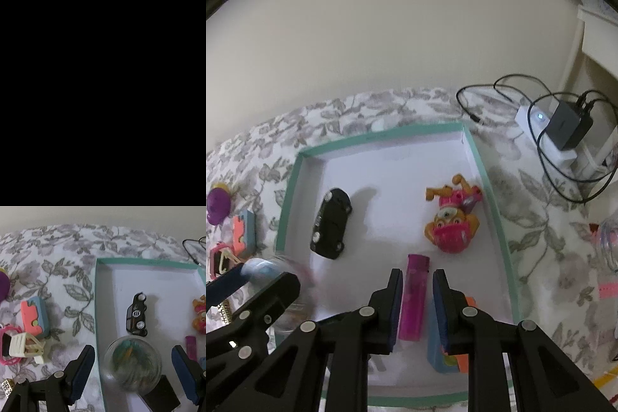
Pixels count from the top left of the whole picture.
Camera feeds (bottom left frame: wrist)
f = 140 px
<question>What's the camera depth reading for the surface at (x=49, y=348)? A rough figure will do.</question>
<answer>Around 19 centimetres.</answer>
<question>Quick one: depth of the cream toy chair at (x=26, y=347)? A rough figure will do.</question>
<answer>Around 15 centimetres.</answer>
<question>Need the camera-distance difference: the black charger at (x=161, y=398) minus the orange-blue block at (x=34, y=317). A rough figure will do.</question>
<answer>Around -7 centimetres.</answer>
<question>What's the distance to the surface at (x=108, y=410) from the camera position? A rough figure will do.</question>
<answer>Around 15 centimetres.</answer>
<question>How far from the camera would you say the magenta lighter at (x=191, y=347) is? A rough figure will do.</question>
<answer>Around 18 centimetres.</answer>
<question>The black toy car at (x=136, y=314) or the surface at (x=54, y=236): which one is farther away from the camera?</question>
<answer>The surface at (x=54, y=236).</answer>
